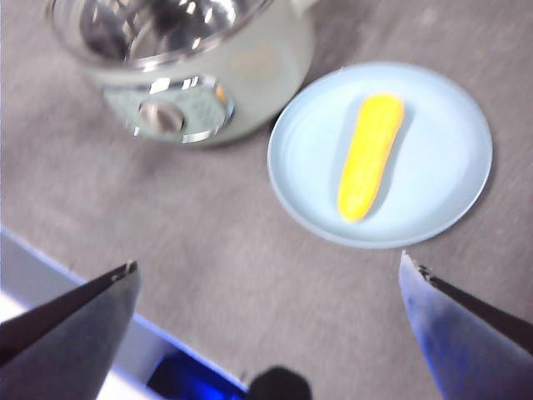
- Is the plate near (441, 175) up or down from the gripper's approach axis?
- Down.
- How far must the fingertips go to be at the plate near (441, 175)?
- Roughly 0.273 m.
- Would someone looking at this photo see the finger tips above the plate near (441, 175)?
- No.
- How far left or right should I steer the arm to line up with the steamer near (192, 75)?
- 0.067 m left.
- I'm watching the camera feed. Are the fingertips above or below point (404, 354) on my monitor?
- Above.
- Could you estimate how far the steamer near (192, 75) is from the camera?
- Roughly 0.317 m.
